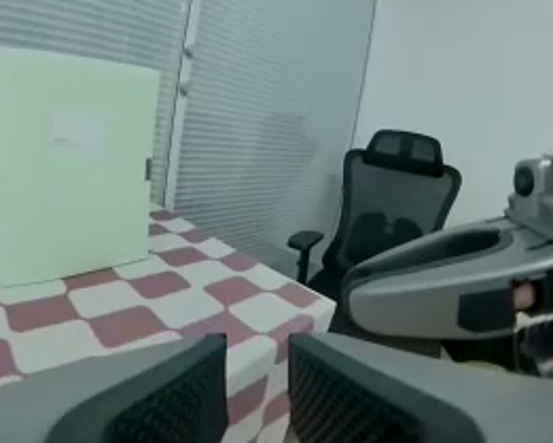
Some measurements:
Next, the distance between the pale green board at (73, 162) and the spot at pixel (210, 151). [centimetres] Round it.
62 centimetres.
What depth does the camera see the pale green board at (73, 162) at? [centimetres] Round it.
39 centimetres.
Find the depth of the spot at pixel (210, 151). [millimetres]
994 millimetres.
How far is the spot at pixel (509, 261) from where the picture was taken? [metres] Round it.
0.13 metres.
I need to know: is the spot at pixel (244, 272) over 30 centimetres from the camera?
Yes.
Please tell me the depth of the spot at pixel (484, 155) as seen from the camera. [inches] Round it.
55 inches.
